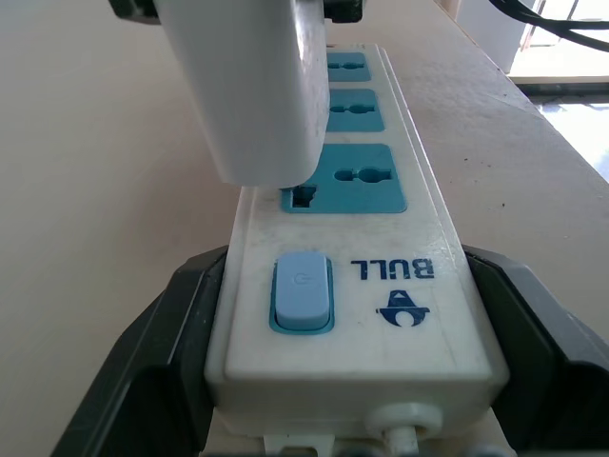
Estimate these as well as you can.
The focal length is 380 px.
nearest to cam (the surface at (x=290, y=189)|the power strip @ (x=355, y=287))	power strip @ (x=355, y=287)
nearest to cam (the surface at (x=446, y=308)|the blue socket @ (x=346, y=177))	surface at (x=446, y=308)
nearest to cam (the surface at (x=388, y=177)|the surface at (x=545, y=216))	surface at (x=388, y=177)
nearest to cam (the surface at (x=272, y=235)|the surface at (x=480, y=353))	surface at (x=480, y=353)
measured depth of the surface at (x=568, y=243) (m)	0.132
3D distance between the blue socket @ (x=346, y=177) and the power strip @ (x=355, y=287) (m)	0.044
the surface at (x=388, y=177) → the surface at (x=480, y=353) length (m)	0.058
